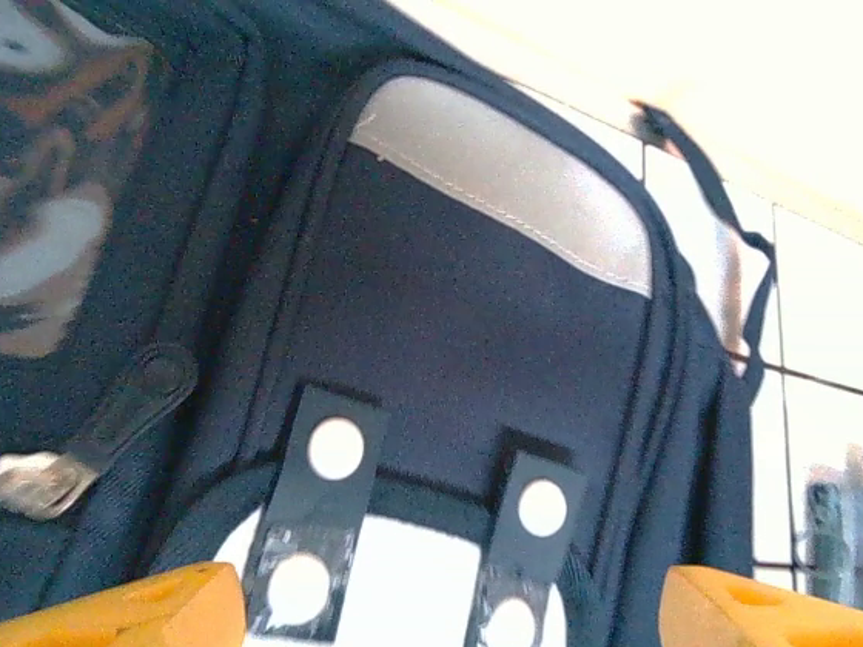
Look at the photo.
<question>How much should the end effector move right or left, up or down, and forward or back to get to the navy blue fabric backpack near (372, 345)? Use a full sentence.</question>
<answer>Seen from the gripper's frame, the fingertips reach the navy blue fabric backpack by moving 20 millimeters left, 8 millimeters up and 76 millimeters forward.</answer>
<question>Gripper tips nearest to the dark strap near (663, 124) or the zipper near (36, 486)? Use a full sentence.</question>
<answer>For the dark strap near (663, 124) versus the zipper near (36, 486), the item nearer the tool tip is the zipper.</answer>
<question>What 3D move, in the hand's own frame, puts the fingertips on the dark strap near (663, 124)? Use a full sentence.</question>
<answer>The hand-frame displacement from the fingertips to the dark strap near (663, 124) is 109 millimeters right, 49 millimeters up and 263 millimeters forward.</answer>
